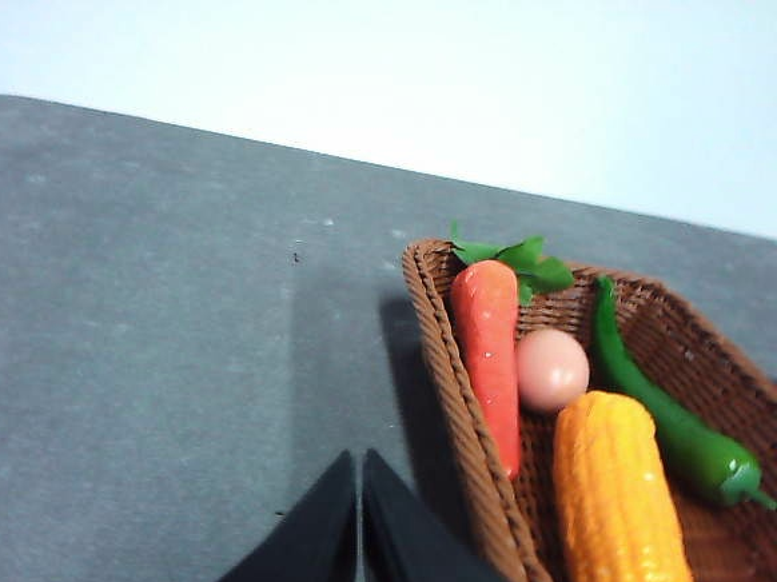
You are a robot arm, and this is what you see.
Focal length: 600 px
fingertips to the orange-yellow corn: 0.097 m right, 0.084 m down, 0.081 m forward.
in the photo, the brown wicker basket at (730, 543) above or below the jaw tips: Below.
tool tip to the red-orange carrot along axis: 0.226 m.
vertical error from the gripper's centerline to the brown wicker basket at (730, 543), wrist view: 0.132 m down.
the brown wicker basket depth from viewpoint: 0.293 m.
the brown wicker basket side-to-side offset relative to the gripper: 0.178 m right.
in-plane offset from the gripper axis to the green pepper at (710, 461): 0.170 m right, 0.097 m down.
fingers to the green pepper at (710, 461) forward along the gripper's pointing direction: 0.149 m.
